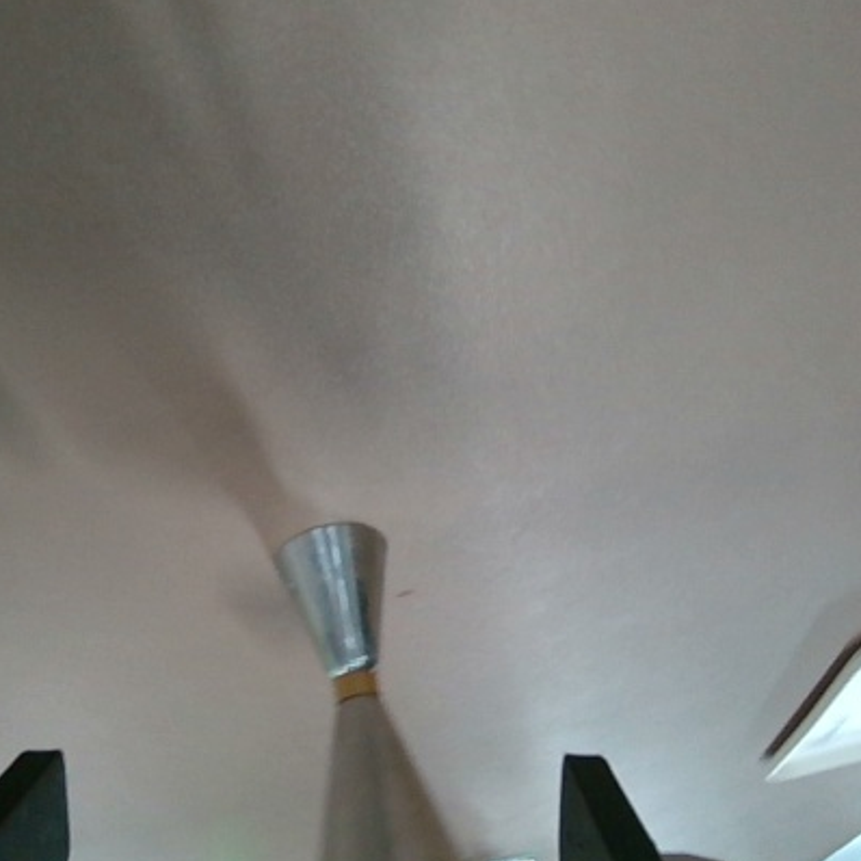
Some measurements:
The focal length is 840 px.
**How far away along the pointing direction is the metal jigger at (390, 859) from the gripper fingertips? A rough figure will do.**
6 cm

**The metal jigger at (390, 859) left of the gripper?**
No

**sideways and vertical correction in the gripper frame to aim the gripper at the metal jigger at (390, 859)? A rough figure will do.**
Right: 2 cm, down: 4 cm

